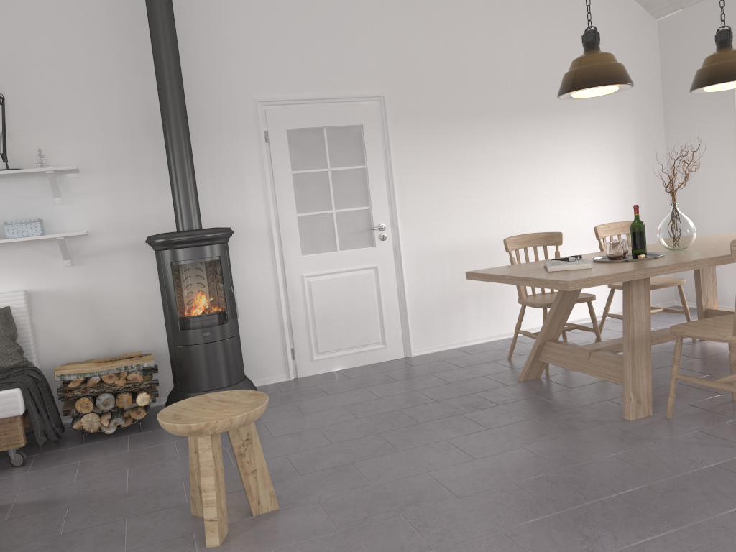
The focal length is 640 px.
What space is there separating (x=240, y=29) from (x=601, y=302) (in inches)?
150

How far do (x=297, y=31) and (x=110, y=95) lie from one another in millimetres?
1405

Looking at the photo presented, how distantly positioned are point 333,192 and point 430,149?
34.6 inches

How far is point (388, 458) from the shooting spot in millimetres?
3041

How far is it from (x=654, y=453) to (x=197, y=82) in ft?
12.0

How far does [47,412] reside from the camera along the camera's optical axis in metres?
3.74

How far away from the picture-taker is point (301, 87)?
15.4ft

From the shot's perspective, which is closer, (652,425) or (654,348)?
(652,425)

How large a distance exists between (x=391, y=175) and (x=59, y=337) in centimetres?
264

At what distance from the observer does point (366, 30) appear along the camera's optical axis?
4.85 m

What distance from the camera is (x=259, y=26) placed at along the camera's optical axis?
15.0 ft

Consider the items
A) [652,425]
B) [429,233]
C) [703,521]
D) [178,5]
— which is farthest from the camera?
[429,233]

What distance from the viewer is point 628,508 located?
2316 millimetres

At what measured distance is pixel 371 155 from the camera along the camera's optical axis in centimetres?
493

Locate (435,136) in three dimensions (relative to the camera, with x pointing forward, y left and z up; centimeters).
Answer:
(510, -54, 111)

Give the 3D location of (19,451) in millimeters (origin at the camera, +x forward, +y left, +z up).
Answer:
(3486, 1905, -957)

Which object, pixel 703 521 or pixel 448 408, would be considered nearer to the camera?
pixel 703 521

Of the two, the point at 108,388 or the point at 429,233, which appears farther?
the point at 429,233

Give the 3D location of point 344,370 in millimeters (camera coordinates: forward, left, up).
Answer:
(4892, 179, -725)

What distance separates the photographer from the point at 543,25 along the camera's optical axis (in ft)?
17.7

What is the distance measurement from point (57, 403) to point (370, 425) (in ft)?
7.21

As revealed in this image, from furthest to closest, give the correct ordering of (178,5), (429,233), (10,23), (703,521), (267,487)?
(429,233), (178,5), (10,23), (267,487), (703,521)

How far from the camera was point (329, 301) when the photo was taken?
16.0 feet
